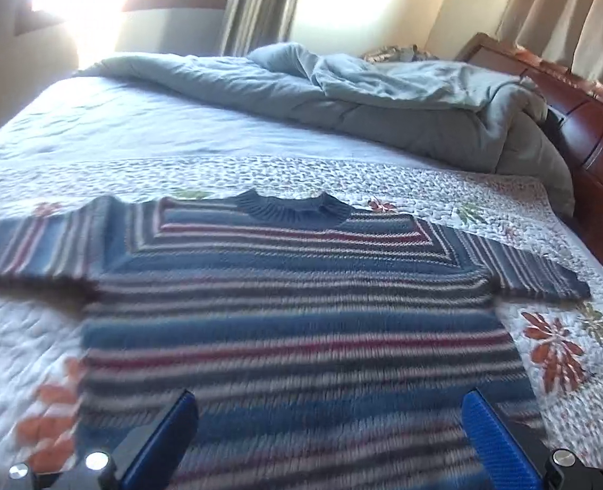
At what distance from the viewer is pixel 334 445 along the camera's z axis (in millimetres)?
236

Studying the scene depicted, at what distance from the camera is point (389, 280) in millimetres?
415

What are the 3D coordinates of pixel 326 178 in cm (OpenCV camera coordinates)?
(5.0, -13.7, 66.3)

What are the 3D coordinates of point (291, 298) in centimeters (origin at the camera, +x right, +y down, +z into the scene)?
(-1.1, 6.0, 36.0)

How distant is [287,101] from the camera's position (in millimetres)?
921

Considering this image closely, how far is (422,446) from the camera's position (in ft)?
0.795

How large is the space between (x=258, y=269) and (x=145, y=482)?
330mm

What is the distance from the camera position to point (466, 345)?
34.4 centimetres

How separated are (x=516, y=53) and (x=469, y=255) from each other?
1.415 metres

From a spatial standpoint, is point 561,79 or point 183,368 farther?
point 561,79

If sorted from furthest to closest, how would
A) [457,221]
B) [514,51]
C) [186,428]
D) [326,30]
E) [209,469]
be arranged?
[326,30], [514,51], [457,221], [209,469], [186,428]

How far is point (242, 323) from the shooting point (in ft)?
1.053

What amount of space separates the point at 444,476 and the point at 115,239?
464 millimetres

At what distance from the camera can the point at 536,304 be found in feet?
1.493

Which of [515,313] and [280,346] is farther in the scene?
[515,313]

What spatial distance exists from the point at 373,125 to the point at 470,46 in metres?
1.188

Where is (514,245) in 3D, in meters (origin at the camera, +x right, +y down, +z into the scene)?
(0.468, -0.016, 0.613)

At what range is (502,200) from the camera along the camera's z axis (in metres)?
0.791

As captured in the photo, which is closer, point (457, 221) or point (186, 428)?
point (186, 428)

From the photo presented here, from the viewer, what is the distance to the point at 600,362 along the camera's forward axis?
1.226 feet

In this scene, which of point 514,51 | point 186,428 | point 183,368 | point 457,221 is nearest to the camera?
point 186,428

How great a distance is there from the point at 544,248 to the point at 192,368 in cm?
80.0

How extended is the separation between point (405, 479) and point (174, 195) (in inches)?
20.61
